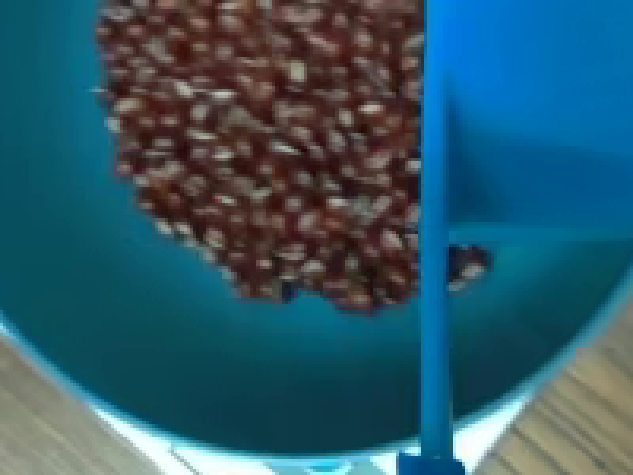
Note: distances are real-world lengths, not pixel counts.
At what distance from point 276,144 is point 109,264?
0.050 m

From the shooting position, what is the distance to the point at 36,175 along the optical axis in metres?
0.254

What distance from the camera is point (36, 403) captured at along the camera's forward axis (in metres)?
0.347

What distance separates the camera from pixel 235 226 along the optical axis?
26.2cm

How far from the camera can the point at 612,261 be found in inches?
7.86

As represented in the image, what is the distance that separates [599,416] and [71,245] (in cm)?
15.2

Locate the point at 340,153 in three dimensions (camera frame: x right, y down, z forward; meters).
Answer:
(0.006, -0.020, 0.248)

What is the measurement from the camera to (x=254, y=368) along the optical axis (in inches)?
9.66

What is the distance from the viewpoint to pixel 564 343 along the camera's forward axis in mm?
190

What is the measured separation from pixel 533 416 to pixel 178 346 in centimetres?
11.0

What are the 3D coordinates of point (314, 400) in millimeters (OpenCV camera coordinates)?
(0, 36, 231)

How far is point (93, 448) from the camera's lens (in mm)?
342

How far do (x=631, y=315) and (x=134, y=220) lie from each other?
0.454ft

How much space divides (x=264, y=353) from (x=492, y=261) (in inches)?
2.33

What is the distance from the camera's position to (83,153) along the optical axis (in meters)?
0.267

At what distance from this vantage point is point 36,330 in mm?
228

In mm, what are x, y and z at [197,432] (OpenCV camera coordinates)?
(-23, 40, 217)
